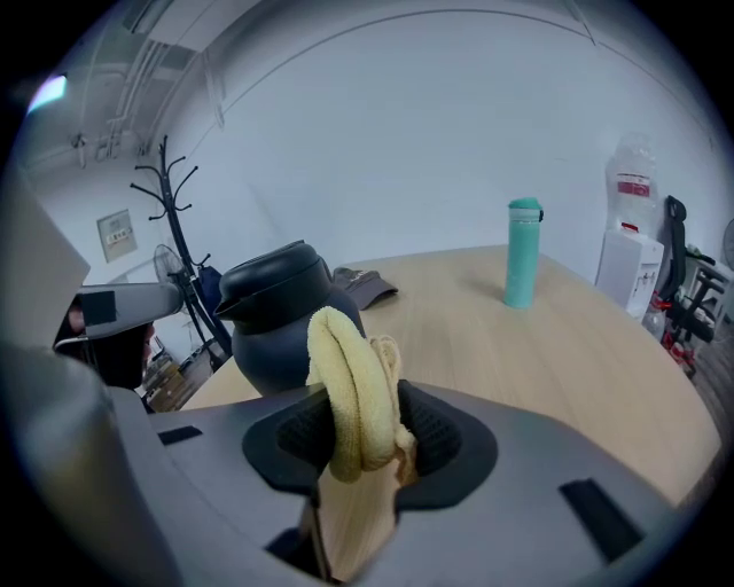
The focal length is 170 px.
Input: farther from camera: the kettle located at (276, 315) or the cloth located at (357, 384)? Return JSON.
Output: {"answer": "kettle"}
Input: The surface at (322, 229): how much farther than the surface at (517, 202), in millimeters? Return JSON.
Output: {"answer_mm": 769}
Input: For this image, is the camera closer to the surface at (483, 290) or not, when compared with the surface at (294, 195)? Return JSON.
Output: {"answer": true}
